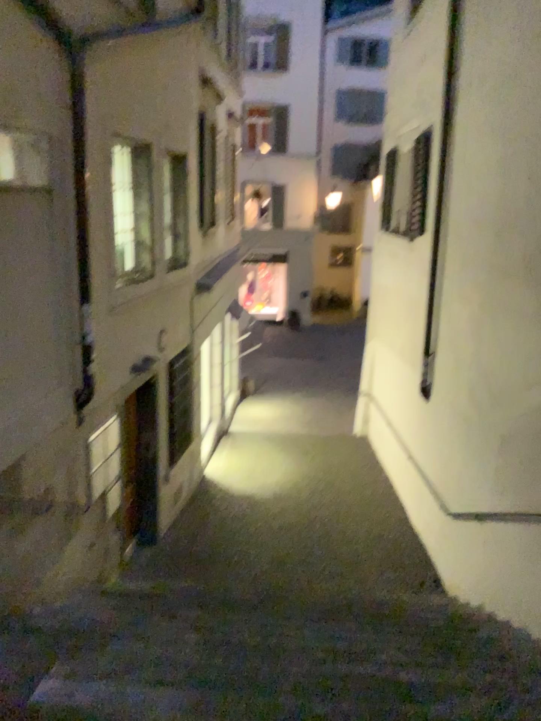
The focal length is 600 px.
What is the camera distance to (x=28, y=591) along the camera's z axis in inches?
160

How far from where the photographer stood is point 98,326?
4.77m

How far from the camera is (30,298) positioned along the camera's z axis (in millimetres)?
3932

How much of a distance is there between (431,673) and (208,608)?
1.80 meters

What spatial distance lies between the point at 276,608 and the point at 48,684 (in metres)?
2.23

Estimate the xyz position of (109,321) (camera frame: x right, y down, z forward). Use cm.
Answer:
(-131, -26, 495)

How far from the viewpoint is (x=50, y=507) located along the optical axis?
4.38m

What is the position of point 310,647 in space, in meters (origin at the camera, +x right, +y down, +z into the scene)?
(0.21, 1.50, 3.06)

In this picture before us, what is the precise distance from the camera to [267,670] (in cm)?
260

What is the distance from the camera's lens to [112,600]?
4285mm

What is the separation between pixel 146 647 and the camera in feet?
9.57

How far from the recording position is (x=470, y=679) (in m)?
2.67

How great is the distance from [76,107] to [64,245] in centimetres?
98

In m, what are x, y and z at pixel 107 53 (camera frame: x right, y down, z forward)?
(-1.21, -2.23, 4.47)

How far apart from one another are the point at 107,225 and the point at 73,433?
1.64 meters

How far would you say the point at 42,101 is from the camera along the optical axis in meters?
3.88
